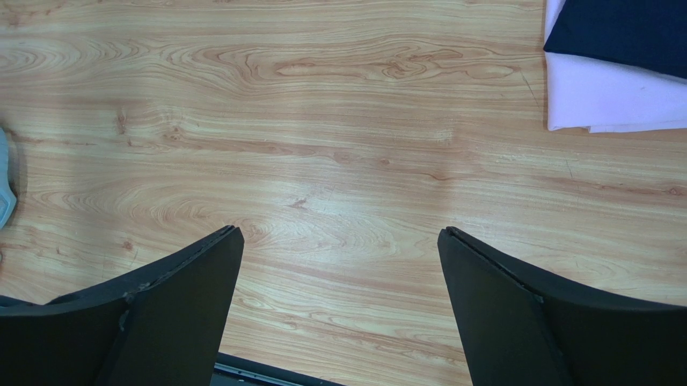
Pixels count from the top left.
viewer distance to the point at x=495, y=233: 350 mm
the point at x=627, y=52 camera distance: 279 mm
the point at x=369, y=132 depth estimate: 380 mm
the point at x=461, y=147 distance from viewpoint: 355 mm
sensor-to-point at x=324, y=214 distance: 397 mm
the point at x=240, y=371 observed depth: 434 mm
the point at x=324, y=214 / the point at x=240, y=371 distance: 232 mm
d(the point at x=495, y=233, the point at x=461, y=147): 94 mm
